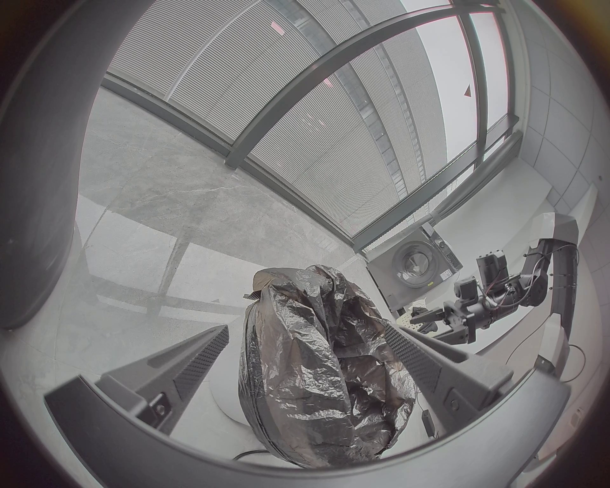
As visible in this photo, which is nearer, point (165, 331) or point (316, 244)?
point (165, 331)

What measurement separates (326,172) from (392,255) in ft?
3.539

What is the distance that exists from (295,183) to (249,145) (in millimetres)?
408

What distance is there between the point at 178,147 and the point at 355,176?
1.065 metres

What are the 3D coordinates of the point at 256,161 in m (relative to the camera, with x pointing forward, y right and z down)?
(0.838, -0.269, -0.463)

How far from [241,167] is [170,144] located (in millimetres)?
383

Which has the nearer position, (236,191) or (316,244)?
(236,191)

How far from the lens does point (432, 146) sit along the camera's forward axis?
1041 mm

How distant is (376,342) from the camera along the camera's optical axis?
22.4 cm

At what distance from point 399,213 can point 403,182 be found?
12.92 inches

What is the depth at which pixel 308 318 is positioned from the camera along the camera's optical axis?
0.117 meters

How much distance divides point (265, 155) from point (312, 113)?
13.20 inches

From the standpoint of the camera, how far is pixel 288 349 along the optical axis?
10.1 cm

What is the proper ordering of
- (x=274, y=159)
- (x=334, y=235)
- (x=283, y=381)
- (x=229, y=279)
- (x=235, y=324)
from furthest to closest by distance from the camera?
(x=334, y=235), (x=274, y=159), (x=229, y=279), (x=235, y=324), (x=283, y=381)

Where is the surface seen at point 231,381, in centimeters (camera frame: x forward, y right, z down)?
(23.3, -13.5, 25.0)

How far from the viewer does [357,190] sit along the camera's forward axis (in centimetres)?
122.6

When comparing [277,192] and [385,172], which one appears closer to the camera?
[277,192]

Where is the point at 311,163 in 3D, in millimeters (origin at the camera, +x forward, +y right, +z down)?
(946, 38, -497)

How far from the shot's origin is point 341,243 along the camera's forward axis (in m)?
1.471

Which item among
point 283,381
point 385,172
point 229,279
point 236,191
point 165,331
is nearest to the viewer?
point 283,381

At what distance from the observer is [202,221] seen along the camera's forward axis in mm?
403

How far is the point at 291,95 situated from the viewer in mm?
555

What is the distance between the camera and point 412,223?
165.7 centimetres
